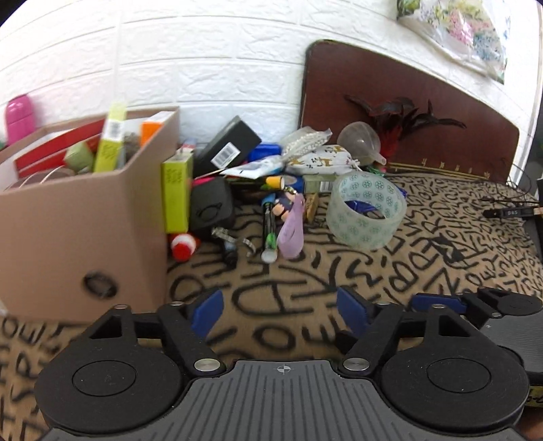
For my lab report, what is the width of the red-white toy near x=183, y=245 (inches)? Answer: 0.9 in
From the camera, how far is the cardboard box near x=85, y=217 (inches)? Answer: 4.1 in
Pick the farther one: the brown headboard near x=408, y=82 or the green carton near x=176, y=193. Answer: the brown headboard
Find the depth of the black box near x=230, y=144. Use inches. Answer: 13.0 in
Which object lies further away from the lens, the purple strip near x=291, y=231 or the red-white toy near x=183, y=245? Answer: the purple strip
